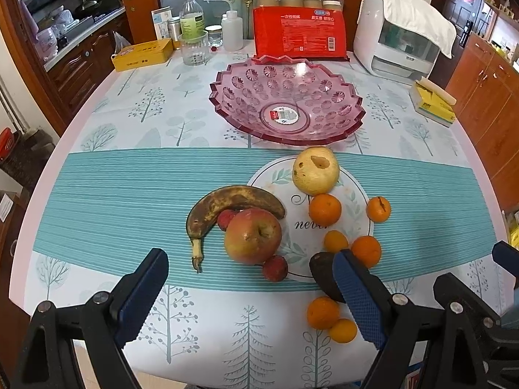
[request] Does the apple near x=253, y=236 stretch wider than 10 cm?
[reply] no
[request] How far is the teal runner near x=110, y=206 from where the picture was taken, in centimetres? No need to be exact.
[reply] Its depth is about 32 cm.
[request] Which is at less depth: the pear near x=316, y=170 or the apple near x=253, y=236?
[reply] Closer: the apple
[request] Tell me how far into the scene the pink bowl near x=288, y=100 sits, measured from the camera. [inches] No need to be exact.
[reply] Roughly 17 in from the viewpoint.
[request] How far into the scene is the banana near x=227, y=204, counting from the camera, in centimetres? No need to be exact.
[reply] The camera is 30 cm from the banana near x=227, y=204.
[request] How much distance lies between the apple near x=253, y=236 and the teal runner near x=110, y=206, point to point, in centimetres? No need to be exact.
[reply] About 25 cm apart.
